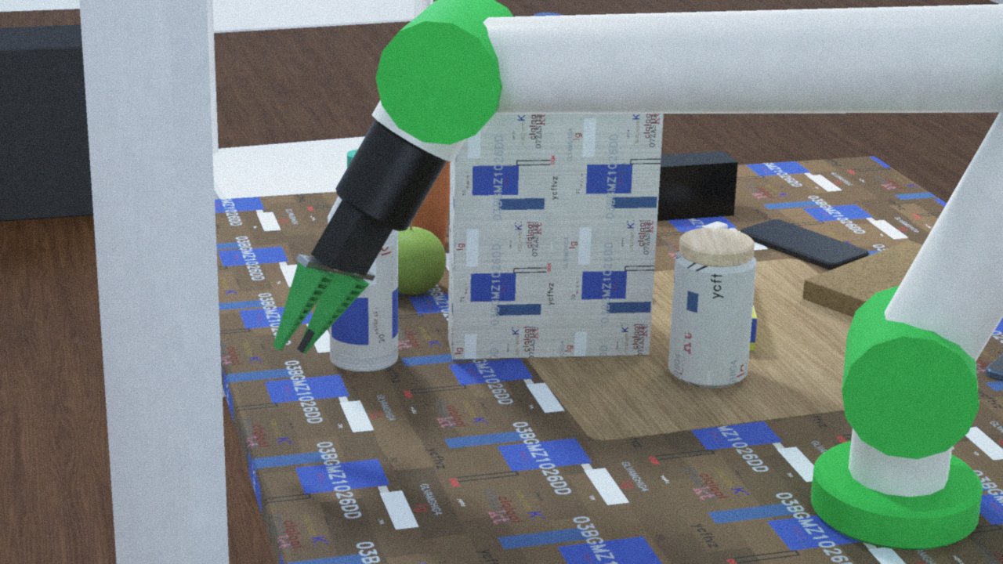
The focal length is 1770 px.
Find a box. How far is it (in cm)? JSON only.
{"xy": [554, 236], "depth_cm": 169.9}
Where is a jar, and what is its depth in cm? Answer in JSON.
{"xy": [712, 307], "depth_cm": 165.1}
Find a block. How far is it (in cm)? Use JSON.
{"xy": [697, 186], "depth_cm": 213.0}
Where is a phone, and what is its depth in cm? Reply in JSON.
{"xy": [804, 244], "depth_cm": 204.6}
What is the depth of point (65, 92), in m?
3.958
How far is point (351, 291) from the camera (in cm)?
154.3
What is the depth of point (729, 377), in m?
1.681
